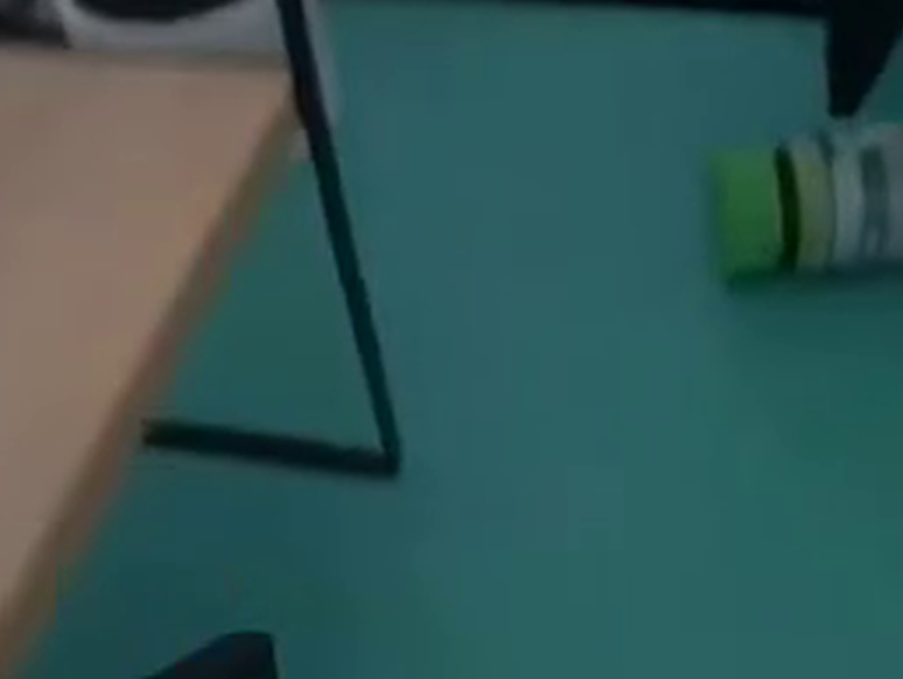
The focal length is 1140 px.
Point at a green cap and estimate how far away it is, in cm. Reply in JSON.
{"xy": [747, 201], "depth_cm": 38.3}
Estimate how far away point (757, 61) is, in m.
0.481
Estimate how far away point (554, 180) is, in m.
0.451
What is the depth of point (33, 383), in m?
0.212
